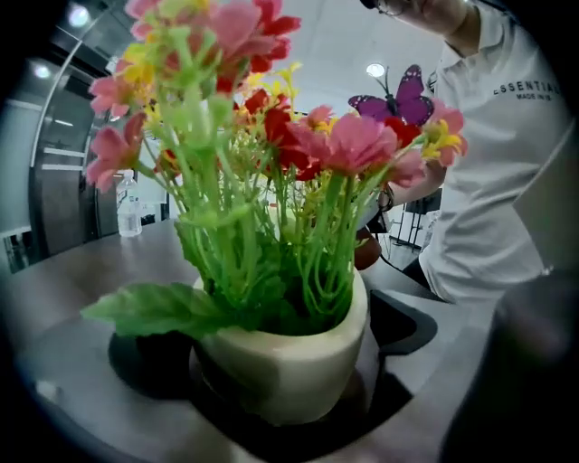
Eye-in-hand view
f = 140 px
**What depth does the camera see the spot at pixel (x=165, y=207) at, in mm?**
2333 millimeters.

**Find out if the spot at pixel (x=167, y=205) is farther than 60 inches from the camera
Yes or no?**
Yes.

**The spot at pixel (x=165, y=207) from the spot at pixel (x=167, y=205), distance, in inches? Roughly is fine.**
3 inches.

